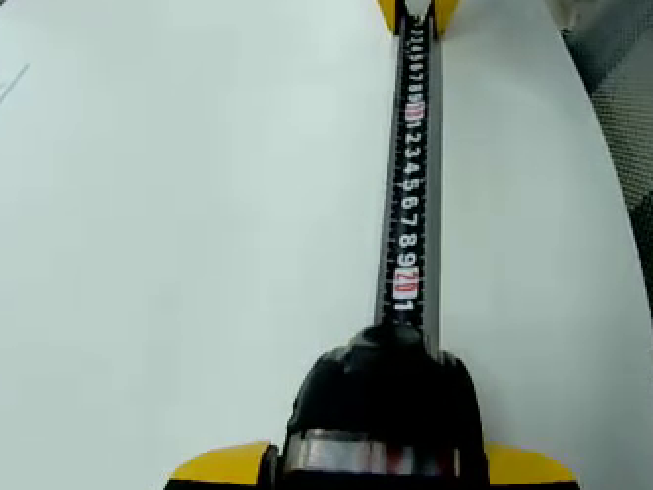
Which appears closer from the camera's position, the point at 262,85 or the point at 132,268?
the point at 132,268

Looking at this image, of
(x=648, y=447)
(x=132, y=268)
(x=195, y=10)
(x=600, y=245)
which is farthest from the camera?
(x=195, y=10)

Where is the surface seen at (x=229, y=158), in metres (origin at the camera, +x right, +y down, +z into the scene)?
(-0.058, -0.050, 0.238)

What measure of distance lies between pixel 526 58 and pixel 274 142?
7.37 inches

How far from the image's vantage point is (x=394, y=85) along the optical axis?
251mm

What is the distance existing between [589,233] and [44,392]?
30.1cm

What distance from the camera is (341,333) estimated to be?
0.575ft

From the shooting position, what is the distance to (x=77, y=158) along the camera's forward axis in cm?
26.9

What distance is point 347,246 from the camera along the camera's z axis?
0.20 metres

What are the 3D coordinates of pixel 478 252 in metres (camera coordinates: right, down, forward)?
(0.070, 0.003, 0.184)

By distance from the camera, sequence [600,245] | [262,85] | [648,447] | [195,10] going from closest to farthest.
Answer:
[648,447] → [600,245] → [262,85] → [195,10]

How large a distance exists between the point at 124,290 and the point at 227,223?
67mm

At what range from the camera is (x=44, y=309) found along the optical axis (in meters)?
0.21

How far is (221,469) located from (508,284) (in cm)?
14.2

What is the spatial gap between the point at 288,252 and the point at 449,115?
125mm

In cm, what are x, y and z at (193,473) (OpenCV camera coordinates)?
(-3.4, 5.5, 8.7)

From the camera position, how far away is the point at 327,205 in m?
0.21

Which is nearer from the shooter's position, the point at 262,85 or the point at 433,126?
the point at 433,126

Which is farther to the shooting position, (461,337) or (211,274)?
(211,274)

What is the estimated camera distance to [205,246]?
0.21 m

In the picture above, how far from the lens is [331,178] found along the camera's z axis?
0.717 feet

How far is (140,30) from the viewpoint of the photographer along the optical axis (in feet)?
1.20

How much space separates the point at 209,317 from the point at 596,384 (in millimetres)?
177
